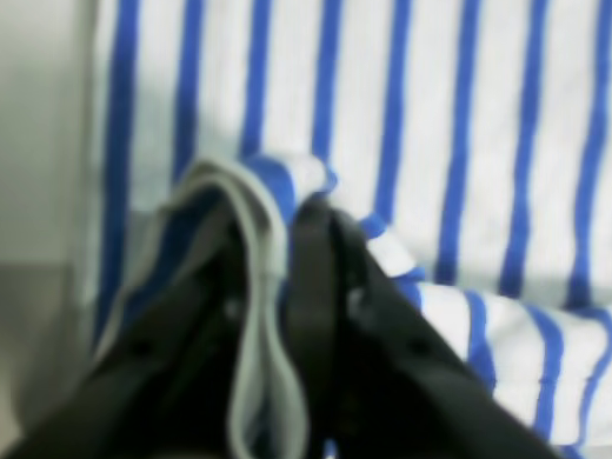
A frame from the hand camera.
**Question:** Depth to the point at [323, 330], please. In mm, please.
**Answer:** 94 mm

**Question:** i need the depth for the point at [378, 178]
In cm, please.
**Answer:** 16.0 cm

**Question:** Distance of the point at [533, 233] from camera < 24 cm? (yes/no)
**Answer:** yes

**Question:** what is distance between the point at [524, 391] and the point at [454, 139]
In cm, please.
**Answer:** 6.6 cm

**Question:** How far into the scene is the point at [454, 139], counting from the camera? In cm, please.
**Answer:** 16.2 cm

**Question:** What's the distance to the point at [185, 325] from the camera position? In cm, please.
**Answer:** 8.8 cm

